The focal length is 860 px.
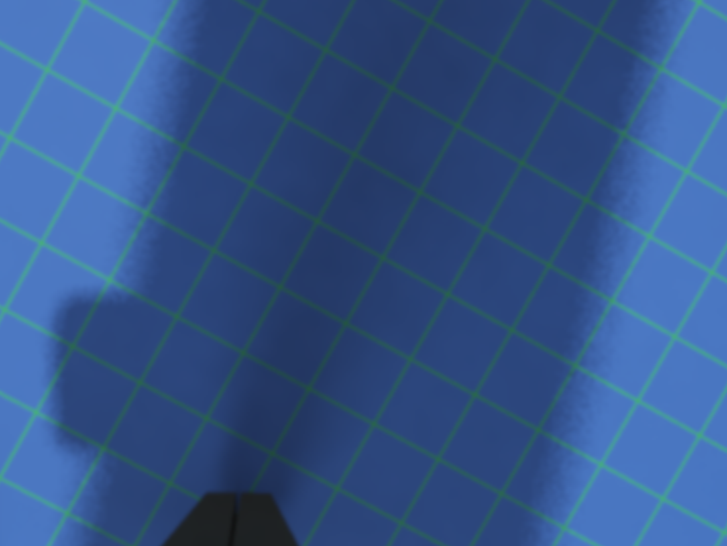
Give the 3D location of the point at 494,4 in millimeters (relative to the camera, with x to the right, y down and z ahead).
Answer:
(22, -46, 149)

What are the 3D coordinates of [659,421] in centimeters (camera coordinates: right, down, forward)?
(5.2, 2.6, 16.0)

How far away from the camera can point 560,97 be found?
15.2cm

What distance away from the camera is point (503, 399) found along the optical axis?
15.6 cm

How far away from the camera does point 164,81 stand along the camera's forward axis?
14.2cm

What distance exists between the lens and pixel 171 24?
0.14m

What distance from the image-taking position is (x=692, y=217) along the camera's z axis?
157 mm

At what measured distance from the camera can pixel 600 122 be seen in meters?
0.15

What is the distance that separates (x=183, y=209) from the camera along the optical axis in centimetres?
14.5

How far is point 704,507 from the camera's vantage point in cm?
16.3

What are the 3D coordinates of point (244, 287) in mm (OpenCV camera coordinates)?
(-21, 2, 148)

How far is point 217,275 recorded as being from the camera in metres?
0.15
